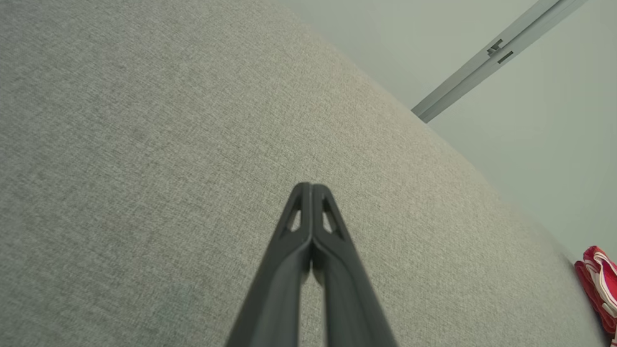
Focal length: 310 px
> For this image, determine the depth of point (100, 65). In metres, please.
0.183 metres
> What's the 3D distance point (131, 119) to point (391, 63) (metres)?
0.663 metres
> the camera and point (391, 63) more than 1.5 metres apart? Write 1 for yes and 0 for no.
0
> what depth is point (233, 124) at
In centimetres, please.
21.8 centimetres
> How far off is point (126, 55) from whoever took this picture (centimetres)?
19.9 centimetres
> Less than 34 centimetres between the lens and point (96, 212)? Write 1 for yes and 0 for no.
1
